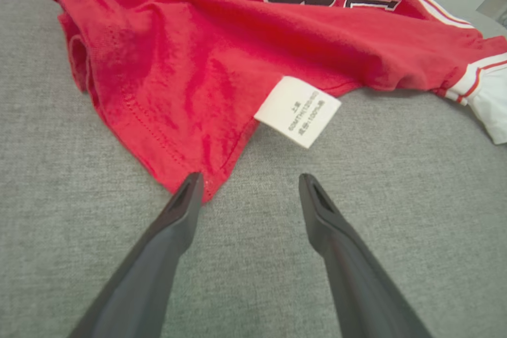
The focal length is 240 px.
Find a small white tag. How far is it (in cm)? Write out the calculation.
Pixel: (297, 111)
Edges: (270, 93), (325, 127)
Size in pixels = √((325 − 270)² + (127 − 93)²) = 65 px
True size ≈ 3.0 cm
Distance = focal length × true size ÷ size in pixels = 240 × 3.0 ÷ 65 = 11.1 cm
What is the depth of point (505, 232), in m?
0.153
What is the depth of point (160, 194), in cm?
10.8
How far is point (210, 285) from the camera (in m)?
0.100
